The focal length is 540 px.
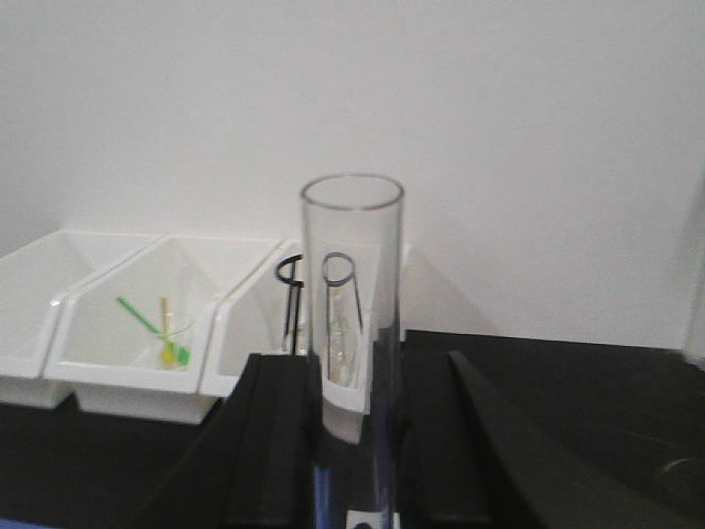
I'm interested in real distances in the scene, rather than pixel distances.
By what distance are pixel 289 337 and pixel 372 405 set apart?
49.6 cm

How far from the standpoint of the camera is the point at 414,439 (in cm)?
8.5

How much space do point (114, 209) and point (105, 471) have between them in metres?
0.350

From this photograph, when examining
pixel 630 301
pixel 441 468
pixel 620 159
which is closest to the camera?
pixel 441 468

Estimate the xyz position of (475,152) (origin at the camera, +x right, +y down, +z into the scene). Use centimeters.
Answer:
(12.8, -10.1, 58.6)

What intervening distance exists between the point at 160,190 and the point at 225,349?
27.9 cm

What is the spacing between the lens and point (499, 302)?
640 millimetres

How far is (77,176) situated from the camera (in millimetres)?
695

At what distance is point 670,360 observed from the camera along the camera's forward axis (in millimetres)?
600

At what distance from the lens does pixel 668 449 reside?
18.61 inches

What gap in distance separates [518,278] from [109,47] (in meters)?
0.537

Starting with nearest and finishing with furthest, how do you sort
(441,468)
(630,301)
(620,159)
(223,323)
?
(441,468) < (223,323) < (620,159) < (630,301)

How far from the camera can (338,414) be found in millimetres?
101

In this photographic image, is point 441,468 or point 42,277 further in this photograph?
point 42,277

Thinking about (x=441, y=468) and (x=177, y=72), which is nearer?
(x=441, y=468)

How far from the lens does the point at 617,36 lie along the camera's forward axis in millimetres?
523

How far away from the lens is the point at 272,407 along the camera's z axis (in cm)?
9.3

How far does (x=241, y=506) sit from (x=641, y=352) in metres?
0.645

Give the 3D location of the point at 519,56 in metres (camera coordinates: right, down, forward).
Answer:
(0.162, -0.189, 0.545)

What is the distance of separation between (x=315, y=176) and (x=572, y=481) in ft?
1.899

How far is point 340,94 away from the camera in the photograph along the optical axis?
1.947ft

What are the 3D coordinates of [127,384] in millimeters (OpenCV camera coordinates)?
(-206, 124, 491)
